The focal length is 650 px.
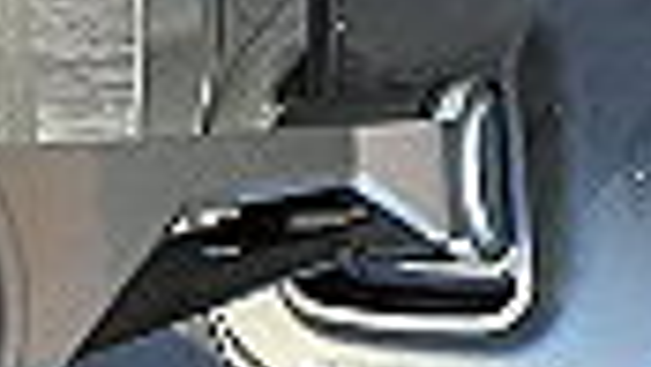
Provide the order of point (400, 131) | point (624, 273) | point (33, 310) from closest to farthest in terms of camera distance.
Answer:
point (33, 310)
point (400, 131)
point (624, 273)

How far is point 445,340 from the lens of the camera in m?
0.496

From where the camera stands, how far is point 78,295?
21.3 cm

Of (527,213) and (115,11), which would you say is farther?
(115,11)

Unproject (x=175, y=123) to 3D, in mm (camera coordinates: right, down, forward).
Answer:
(-152, -62, 675)

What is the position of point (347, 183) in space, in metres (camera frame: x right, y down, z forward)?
(0.012, 0.000, 0.335)

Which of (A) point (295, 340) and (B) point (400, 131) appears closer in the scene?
(B) point (400, 131)

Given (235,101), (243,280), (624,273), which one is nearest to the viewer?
(243,280)

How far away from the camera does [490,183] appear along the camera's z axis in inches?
16.37

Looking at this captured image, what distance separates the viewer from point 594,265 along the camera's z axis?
1.440ft

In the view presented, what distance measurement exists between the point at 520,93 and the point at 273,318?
29.4 centimetres

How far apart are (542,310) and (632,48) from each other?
190 mm

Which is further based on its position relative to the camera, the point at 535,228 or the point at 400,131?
the point at 535,228

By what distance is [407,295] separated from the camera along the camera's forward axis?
549 millimetres

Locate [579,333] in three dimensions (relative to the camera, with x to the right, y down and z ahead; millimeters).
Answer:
(175, 103, 443)

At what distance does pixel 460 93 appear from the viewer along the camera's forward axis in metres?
0.420

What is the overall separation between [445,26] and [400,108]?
0.134 m

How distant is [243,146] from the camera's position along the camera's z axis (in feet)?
0.894

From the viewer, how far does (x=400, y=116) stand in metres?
0.432

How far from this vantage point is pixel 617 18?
433 millimetres

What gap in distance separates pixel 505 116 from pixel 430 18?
0.146 m

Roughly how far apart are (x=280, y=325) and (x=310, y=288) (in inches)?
2.10

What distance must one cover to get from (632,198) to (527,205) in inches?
2.69
